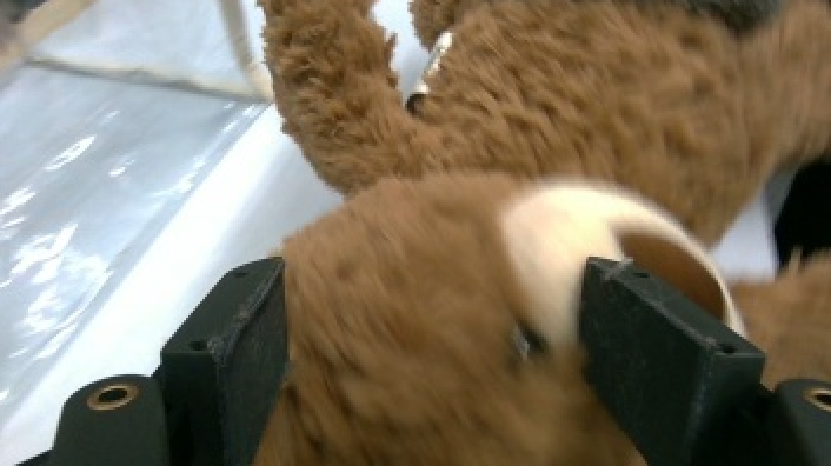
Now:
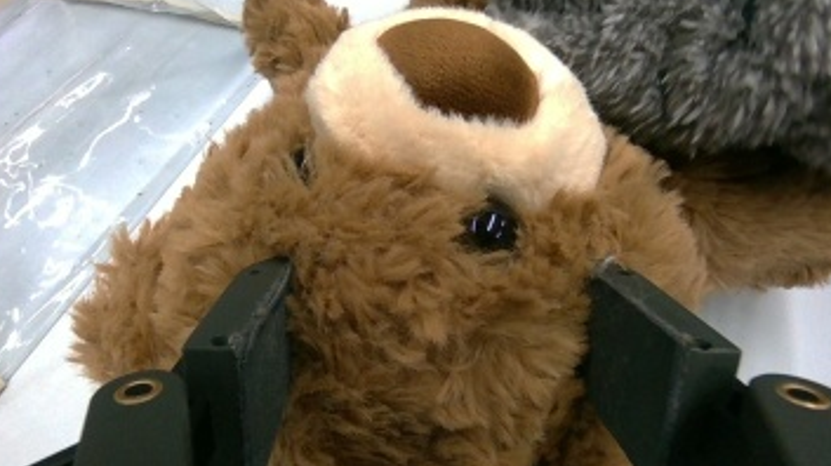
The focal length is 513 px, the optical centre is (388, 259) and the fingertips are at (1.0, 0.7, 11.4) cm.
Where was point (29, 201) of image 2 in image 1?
[17, 261]
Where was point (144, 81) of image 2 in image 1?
[128, 144]
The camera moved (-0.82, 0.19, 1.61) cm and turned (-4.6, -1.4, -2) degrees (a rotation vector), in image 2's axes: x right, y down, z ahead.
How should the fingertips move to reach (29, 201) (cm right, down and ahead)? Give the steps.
Match in image 1: (17, 261)
Lens distortion: small
Without the rotation = (17, 261) rotated by (4.6, 1.4, 2) degrees = (35, 207)
Disparity in x = 35 - 29 = 6 px, too small to triangulate
Estimated depth ≈ 24.4 cm
Right of the camera ≈ -17.3 cm
Down from the camera ≈ -2.8 cm
Offset = (right, down, depth) - fingertips = (-17.3, -2.8, 24.4) - (1.0, 0.7, 11.4) = (-18.3, -3.5, 13.0) cm
Would closing now pinch that exact spot? no
